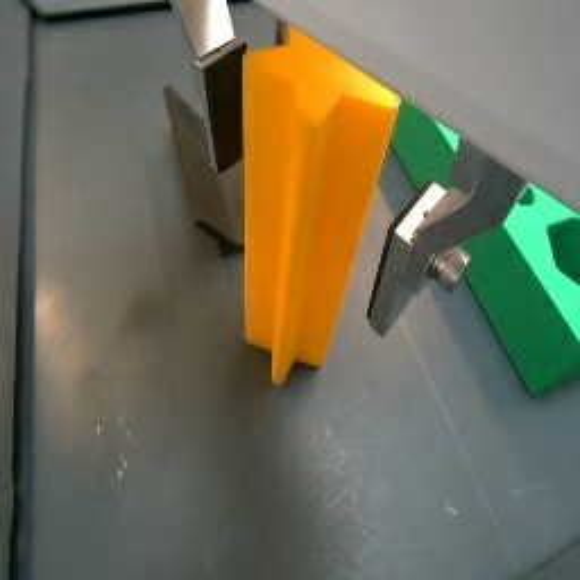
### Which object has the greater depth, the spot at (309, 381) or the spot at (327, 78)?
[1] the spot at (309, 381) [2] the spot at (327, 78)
1

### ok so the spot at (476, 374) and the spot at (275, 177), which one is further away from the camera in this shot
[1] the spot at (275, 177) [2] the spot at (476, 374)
2

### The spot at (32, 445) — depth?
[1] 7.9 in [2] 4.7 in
1

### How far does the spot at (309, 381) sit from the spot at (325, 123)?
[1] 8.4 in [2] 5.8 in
2

